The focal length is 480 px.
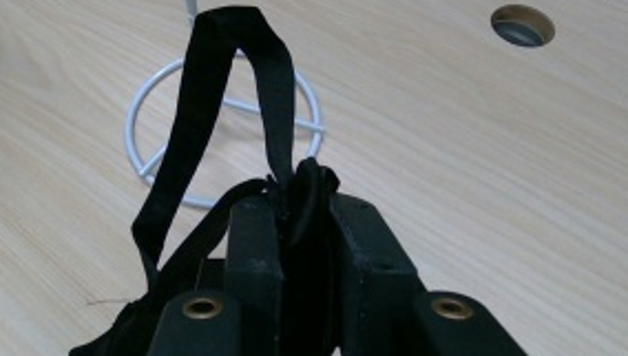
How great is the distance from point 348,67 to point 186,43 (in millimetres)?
127

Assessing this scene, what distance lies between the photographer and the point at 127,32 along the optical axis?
37.5 centimetres

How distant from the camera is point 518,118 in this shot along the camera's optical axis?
35.7cm

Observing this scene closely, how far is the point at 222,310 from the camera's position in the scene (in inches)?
2.70

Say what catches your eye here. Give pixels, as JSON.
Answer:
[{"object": "black strap", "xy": [204, 105]}]

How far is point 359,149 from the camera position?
332mm

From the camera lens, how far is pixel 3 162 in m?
0.30

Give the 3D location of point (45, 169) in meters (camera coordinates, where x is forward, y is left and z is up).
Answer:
(0.304, 0.180, 0.006)

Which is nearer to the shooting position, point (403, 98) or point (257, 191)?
point (257, 191)

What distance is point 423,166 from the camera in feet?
1.08

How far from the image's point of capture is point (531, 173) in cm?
33.3

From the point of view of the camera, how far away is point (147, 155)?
1.035 feet

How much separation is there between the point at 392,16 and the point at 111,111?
23.4cm

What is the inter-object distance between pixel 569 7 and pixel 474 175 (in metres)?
0.20

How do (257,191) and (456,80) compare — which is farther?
(456,80)

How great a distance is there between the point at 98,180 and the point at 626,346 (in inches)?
12.81

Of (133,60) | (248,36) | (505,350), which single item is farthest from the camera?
(133,60)

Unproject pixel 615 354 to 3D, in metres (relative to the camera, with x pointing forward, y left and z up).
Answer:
(0.274, -0.162, -0.096)
